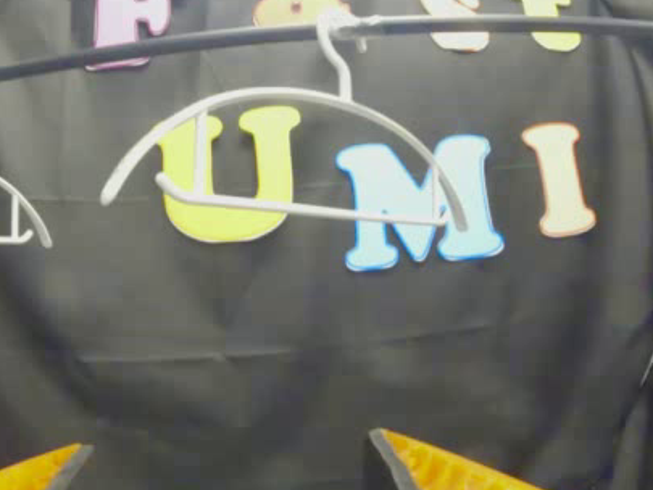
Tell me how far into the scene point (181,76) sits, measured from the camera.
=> 38.1 in
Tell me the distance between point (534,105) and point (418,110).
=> 10.3 in
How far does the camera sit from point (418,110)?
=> 39.1 in
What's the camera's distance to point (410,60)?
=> 39.6 in
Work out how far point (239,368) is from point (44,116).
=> 28.2 in
